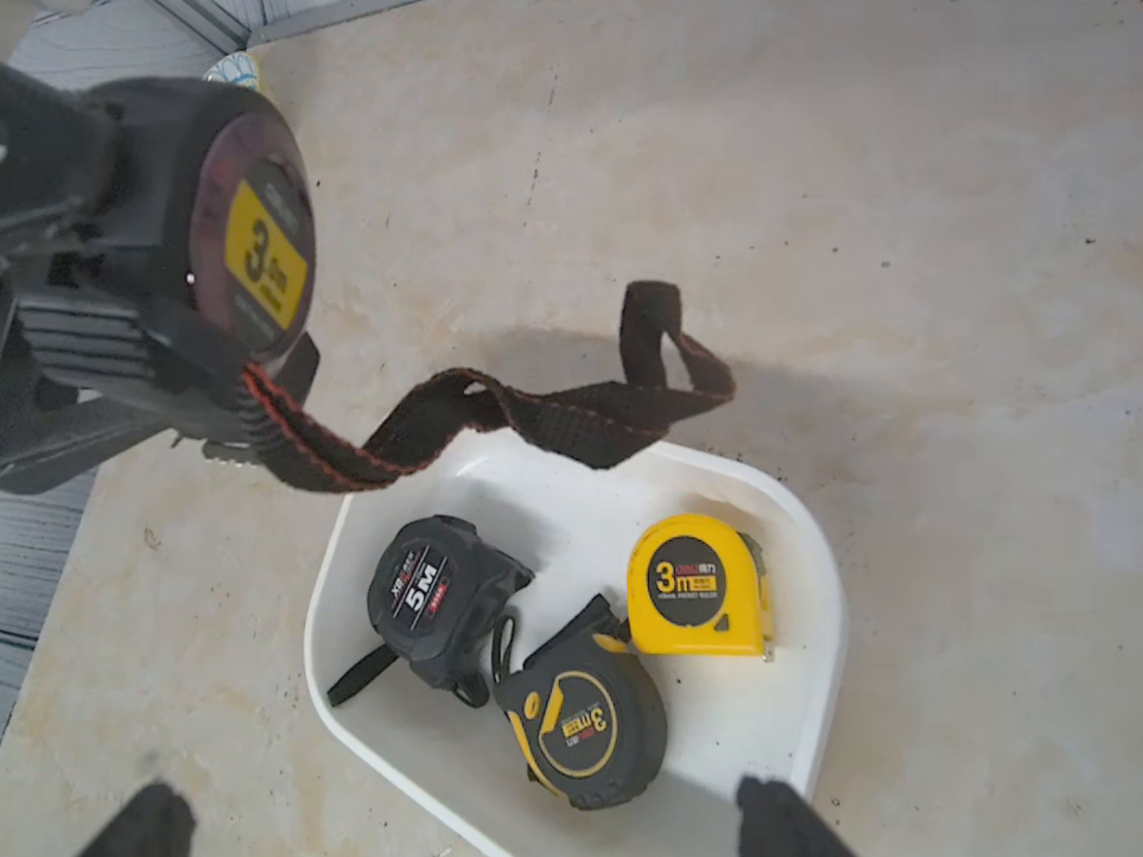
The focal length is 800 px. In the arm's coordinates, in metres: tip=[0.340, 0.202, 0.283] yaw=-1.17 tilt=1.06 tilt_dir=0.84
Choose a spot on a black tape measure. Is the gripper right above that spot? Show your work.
Black tape measure: at (582, 702)
Going straight down, the gripper lands at: (918, 775)
Gap right in the image: about -0.116 m
Gap up in the image: about 0.023 m
Image right, in the arm's axes = (cos(yaw), sin(yaw)) = (cos(-1.17), sin(-1.17)) = (0.390, -0.921)
Image up, in the arm's axes = (-sin(yaw), cos(yaw)) = (0.921, 0.390)
Move = gap right * image right + gap up * image up = -0.116 * (0.390, -0.921) + 0.023 * (0.921, 0.390) = (-0.024, 0.116) m
Goal = tip + move = (0.340, 0.202) + (-0.024, 0.116) = (0.316, 0.318) m
Length of the move = sqrt((-0.024)^2 + 0.116^2) = 0.118 m
Lined up (within 0.02 m)? 0.118 >= 0.02, so no
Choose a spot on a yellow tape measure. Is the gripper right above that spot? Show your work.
Yellow tape measure: at (692, 573)
Going straight down, the gripper lands at: (918, 775)
Gap right in the image: about -0.065 m
Gap up in the image: about 0.068 m
Image right, in the arm's axes = (cos(yaw), sin(yaw)) = (cos(-1.17), sin(-1.17)) = (0.390, -0.921)
Image up, in the arm's axes = (-sin(yaw), cos(yaw)) = (0.921, 0.390)
Move = gap right * image right + gap up * image up = -0.065 * (0.390, -0.921) + 0.068 * (0.921, 0.390) = (0.037, 0.086) m
Goal = tip + move = (0.340, 0.202) + (0.037, 0.086) = (0.377, 0.288) m
Length of the move = sqrt(0.037^2 + 0.086^2) = 0.094 m
Lined up (within 0.02 m)? 0.094 >= 0.02, so no
